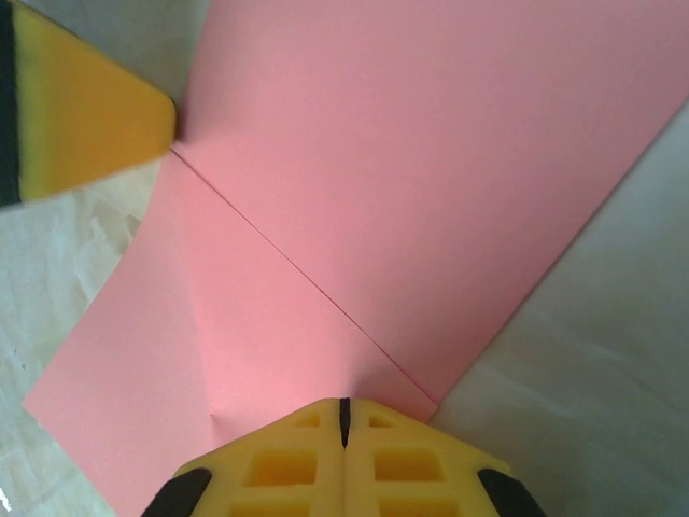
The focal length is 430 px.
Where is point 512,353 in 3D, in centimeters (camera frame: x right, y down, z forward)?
(3.0, 1.6, 7.5)

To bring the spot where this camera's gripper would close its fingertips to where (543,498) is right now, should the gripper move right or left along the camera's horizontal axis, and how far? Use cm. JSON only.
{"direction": "right", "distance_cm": 3.5}

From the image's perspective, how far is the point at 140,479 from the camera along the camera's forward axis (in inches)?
5.99

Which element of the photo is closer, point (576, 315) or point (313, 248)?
point (576, 315)

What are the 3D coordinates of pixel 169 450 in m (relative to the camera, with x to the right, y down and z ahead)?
(-0.058, 0.062, 0.139)

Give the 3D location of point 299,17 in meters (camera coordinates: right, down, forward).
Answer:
(-0.010, -0.053, 0.091)

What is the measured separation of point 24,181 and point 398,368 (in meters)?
0.08

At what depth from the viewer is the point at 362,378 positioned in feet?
0.31

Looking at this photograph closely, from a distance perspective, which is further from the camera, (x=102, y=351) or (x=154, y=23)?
(x=102, y=351)

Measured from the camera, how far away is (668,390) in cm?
6.3

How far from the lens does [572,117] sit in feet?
0.22

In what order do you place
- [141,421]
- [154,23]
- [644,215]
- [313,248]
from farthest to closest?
[141,421]
[154,23]
[313,248]
[644,215]

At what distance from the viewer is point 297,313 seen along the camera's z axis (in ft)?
0.33

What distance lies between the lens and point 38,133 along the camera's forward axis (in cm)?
8.1

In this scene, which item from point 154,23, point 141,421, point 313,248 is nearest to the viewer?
point 313,248

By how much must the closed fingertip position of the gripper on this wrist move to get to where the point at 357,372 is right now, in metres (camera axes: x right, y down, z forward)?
(0.002, -0.011, 0.001)

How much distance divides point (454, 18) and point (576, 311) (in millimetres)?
54

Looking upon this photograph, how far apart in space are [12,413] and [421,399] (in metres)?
0.23

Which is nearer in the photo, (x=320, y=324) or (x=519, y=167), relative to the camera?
(x=519, y=167)

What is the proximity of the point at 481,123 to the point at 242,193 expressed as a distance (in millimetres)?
60

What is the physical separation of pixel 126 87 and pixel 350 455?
0.09m

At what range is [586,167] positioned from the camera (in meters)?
0.07

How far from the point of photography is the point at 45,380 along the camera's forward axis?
0.609ft

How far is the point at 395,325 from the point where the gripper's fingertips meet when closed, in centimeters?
2.5

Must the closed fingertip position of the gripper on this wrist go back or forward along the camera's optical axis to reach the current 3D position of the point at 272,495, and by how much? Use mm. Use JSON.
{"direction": "back", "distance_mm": 35}

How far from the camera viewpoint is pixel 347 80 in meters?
0.09

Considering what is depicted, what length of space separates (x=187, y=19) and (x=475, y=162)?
0.283 ft
